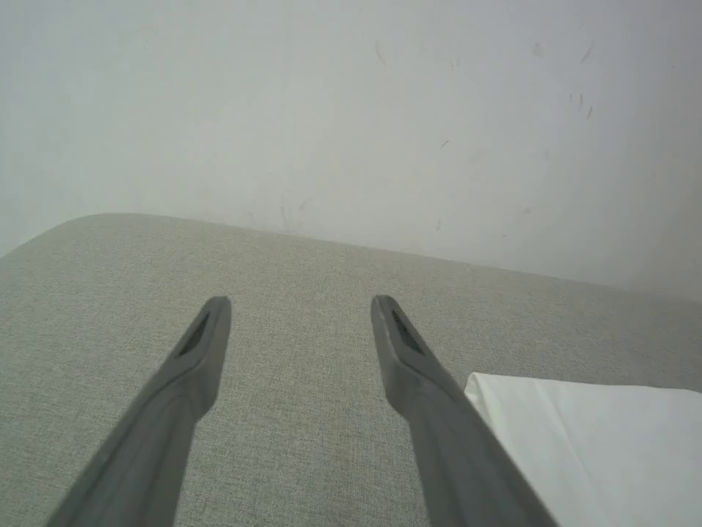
Input: In terms of distance to the camera, which is greater: pixel <477, 239> or pixel <405, 140>?
(A) pixel <405, 140> (B) pixel <477, 239>
Output: B
Input: What's the distance to the wall located at <316, 110> from the camera position?
(A) 0.214 m (B) 0.513 m (C) 0.331 m (D) 0.138 m
Output: B
Input: How far off is pixel <676, 181> from whoever took this picture?
(A) 2.231 m (B) 0.551 m (C) 0.878 m (D) 1.400 m
Output: B
Input: How distant is pixel <385, 228> from the wall located at <316, 110>?
(A) 0.974 m (B) 0.220 m (C) 0.463 m
Output: B
Input: How far would I have to move to get from pixel <335, 144> to pixel <120, 400> in a straight line?
(A) 0.224 m (B) 0.437 m
Output: B
Input: Please give distance of pixel <477, 239> from pixel <405, 140>.
(A) 0.328 m (B) 0.208 m
Output: B
Input: camera to pixel <48, 53> longer than camera to pixel <120, 400>?
(A) No (B) Yes
Output: B
Input: Camera-to-pixel <335, 144> range?
(A) 0.539 m (B) 0.284 m (C) 0.149 m (D) 0.079 m
Output: A
